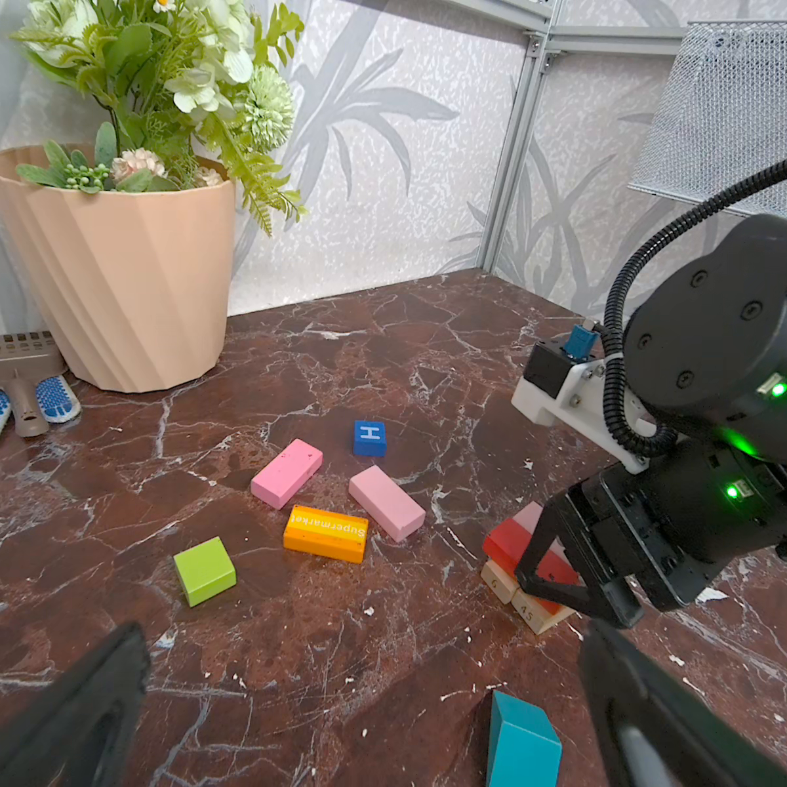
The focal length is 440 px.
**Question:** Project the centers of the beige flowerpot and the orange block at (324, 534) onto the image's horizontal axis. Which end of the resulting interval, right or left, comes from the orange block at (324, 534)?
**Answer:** right

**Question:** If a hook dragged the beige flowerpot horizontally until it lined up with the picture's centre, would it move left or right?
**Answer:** right

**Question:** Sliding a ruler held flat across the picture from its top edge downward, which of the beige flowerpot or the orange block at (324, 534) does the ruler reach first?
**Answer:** the beige flowerpot

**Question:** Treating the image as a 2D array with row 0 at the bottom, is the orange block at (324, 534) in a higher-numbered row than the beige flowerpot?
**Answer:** no

